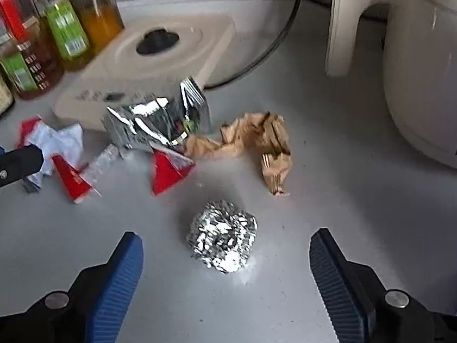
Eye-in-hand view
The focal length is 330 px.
Depth estimate for the brown paper at (x=262, y=132), please. (in inches)
11 inches
Looking at this photo, what's the depth of the foil ball? (in inches)
8 inches
